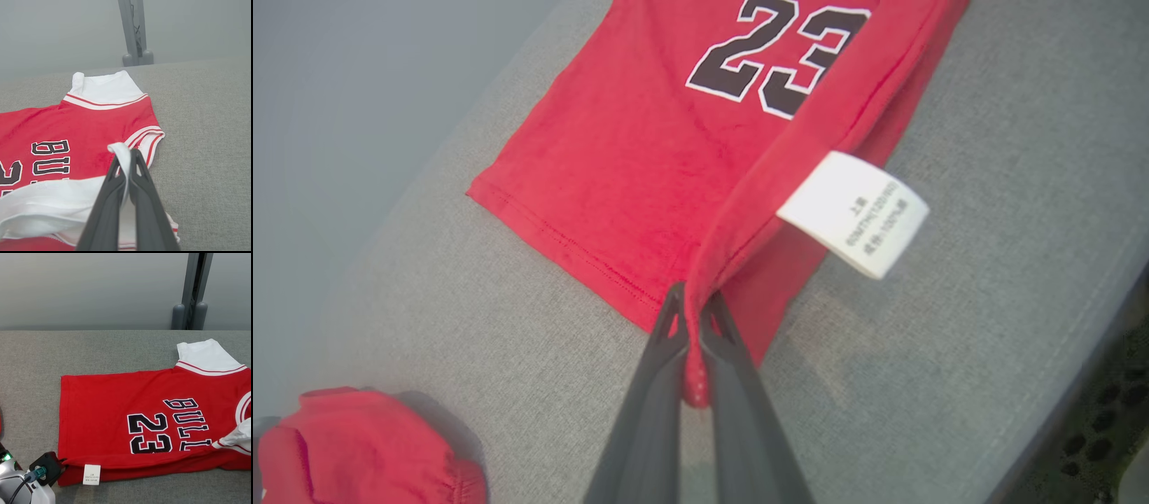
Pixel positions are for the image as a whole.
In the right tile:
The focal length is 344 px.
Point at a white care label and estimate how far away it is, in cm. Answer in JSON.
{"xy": [854, 213], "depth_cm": 8.9}
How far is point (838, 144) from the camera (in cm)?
10.5
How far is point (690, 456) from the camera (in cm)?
15.4
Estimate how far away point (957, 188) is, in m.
0.157
